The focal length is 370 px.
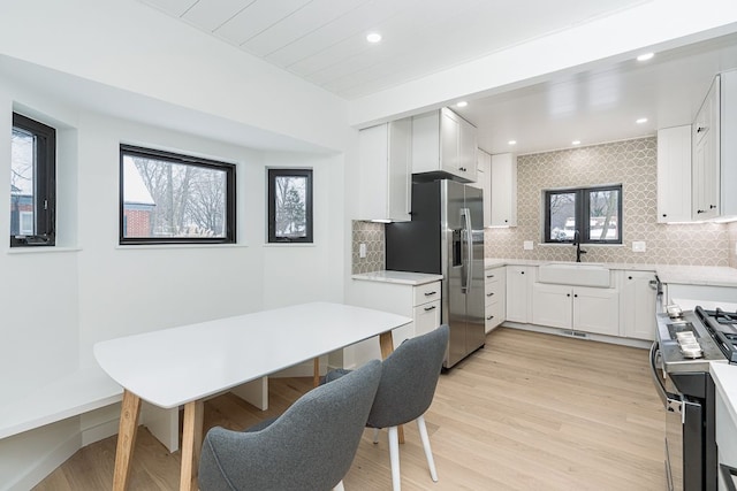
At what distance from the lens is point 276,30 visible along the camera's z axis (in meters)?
2.20

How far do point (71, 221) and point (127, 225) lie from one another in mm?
348

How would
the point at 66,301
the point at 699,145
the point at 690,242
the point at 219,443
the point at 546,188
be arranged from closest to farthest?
the point at 219,443, the point at 66,301, the point at 699,145, the point at 690,242, the point at 546,188

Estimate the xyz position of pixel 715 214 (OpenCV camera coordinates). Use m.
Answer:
(2.67, -0.24, 2.81)

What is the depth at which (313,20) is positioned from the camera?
209 cm

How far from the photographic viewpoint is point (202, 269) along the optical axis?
2848 millimetres

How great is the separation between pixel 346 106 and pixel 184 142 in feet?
4.56

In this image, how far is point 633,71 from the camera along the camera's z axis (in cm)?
262

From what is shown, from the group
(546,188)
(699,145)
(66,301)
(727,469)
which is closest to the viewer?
(727,469)

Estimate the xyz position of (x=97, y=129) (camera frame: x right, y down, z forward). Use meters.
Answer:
(-1.66, -0.71, 2.24)

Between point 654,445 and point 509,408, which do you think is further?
point 509,408

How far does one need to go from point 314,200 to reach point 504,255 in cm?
318

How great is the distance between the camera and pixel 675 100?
3135 millimetres

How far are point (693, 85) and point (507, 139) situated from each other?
1775 mm

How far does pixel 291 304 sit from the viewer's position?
3336 millimetres

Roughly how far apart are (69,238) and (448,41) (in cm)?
259

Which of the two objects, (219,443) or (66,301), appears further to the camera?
(66,301)

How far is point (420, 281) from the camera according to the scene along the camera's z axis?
2973 millimetres

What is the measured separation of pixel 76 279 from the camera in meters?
2.16

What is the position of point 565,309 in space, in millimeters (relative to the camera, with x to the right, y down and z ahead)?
(2353, 768, 4355)

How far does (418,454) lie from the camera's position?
2.11m

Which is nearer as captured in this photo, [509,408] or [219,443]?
[219,443]

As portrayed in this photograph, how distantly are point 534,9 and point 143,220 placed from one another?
279 centimetres
